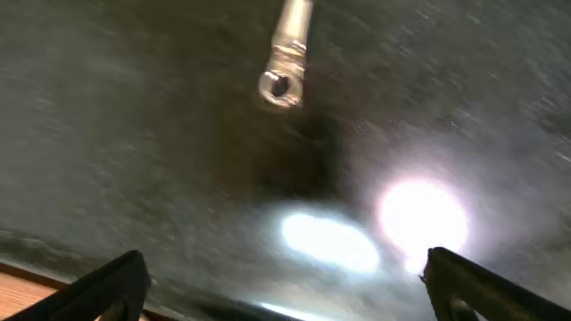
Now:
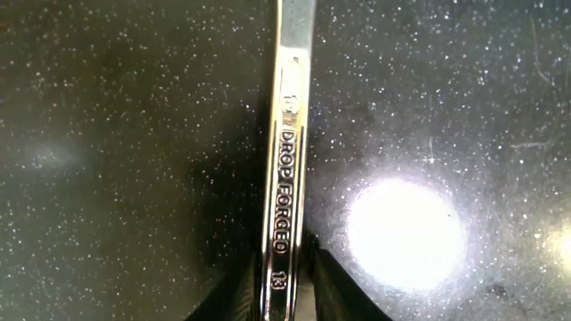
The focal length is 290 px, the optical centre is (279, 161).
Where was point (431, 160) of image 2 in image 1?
out of view
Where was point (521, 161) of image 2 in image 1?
out of view
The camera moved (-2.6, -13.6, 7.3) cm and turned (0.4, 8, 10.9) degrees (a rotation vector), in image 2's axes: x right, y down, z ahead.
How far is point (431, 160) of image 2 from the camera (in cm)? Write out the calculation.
In image 1: out of view, so can't triangulate
Depth ≈ 9.5 cm
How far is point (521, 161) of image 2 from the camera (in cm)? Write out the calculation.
In image 1: out of view, so can't triangulate
Depth ≈ 9.6 cm
